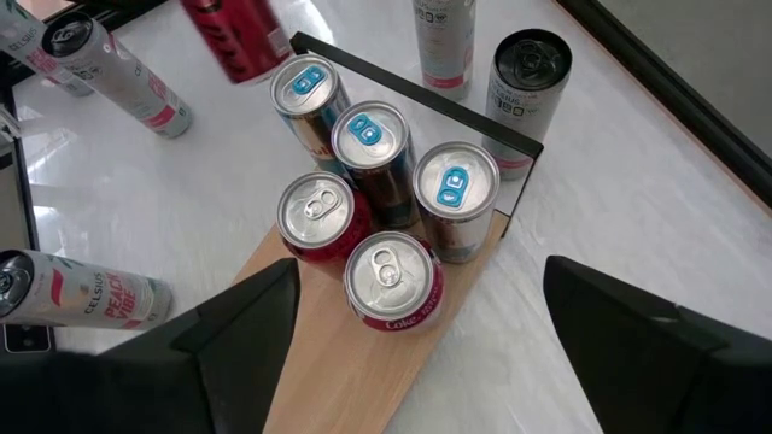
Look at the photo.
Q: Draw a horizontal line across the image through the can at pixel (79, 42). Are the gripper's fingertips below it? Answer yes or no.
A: Yes.
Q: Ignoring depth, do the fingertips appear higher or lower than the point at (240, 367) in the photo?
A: The fingertips are higher in the photo.
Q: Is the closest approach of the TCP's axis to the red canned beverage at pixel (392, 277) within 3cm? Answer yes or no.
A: no
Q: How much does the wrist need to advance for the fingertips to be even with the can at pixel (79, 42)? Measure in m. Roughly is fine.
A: 0.32m along the approach axis.
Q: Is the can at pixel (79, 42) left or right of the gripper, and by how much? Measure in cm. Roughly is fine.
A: 31cm left, approximately.
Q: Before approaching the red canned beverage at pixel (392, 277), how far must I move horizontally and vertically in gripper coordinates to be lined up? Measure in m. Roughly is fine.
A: Shift 0.01m left and 0.06m down.
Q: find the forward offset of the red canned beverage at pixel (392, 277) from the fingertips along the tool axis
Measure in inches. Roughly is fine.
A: Something like 4in.
